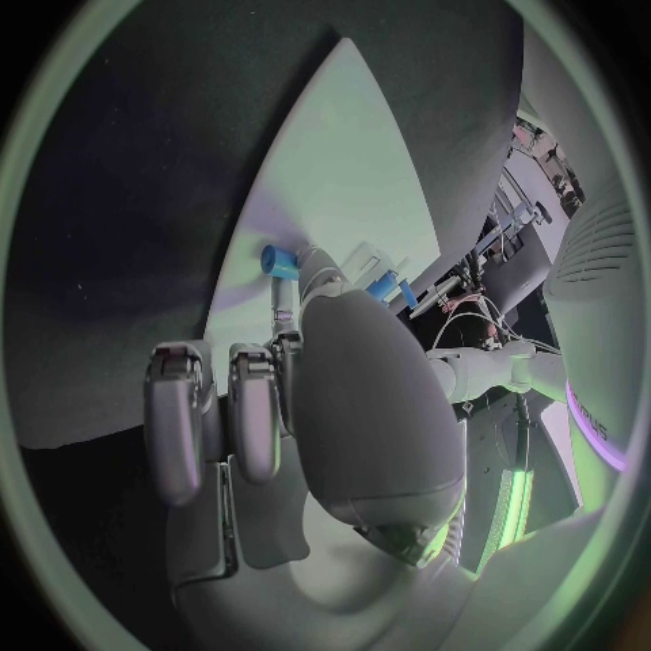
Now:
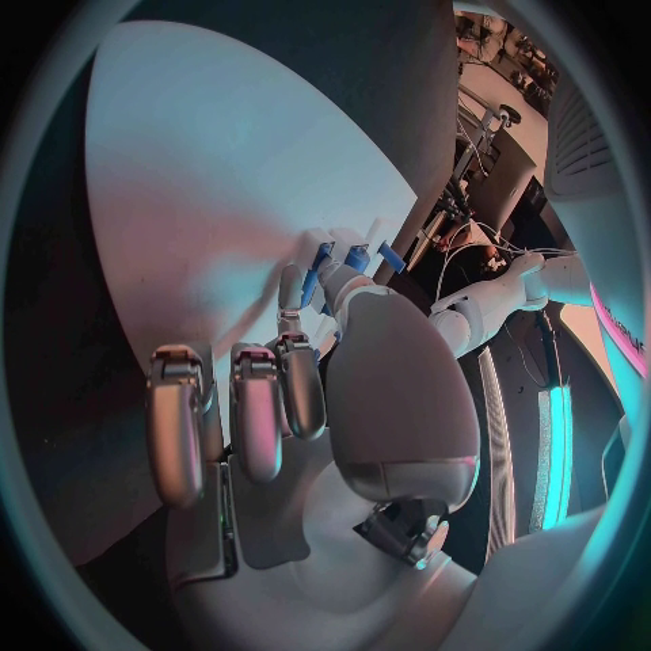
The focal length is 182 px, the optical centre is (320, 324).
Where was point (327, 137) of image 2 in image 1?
[402, 188]
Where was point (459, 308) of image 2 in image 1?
[450, 362]
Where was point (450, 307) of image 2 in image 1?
[443, 358]
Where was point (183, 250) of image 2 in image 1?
[303, 208]
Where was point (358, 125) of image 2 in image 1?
[422, 188]
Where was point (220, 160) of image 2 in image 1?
[350, 170]
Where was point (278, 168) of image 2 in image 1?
[371, 194]
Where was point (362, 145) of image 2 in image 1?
[419, 202]
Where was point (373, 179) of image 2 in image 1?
[416, 227]
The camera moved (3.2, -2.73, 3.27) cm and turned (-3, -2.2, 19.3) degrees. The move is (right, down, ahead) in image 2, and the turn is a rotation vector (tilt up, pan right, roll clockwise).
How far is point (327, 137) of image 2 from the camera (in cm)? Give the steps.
Match in image 1: (402, 188)
Lens distortion: too large to triangulate
Depth by eye: about 7.9 cm
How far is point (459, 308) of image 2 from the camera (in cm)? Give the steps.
Match in image 1: (450, 362)
Lens distortion: too large to triangulate
Depth by eye: about 32.1 cm
